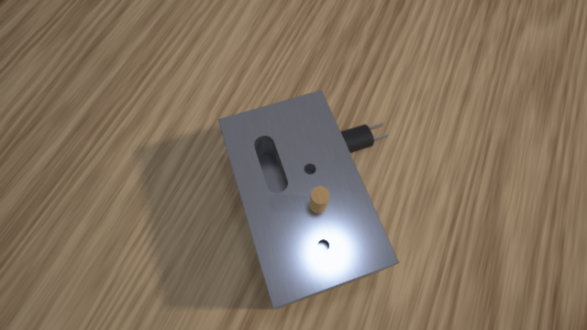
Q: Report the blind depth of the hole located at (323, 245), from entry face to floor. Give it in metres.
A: Around 0.011 meters
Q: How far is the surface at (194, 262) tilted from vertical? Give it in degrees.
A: Around 90 degrees
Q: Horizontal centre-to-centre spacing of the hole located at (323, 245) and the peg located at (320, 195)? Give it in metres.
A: Around 0.028 meters
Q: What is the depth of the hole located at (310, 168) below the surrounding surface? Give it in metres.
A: Around 0.013 meters
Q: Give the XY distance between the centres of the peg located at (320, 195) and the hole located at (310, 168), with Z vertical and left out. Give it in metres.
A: Around 0.028 meters
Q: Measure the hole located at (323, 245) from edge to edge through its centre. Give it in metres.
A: Around 0.008 meters
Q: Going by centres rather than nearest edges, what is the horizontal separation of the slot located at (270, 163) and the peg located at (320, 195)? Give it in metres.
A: Around 0.047 meters
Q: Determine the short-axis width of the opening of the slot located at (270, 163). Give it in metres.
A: Around 0.016 meters
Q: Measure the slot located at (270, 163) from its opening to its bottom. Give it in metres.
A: Around 0.031 meters
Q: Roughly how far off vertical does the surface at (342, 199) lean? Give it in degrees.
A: Around 90 degrees
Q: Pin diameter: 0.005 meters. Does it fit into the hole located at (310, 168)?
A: Yep
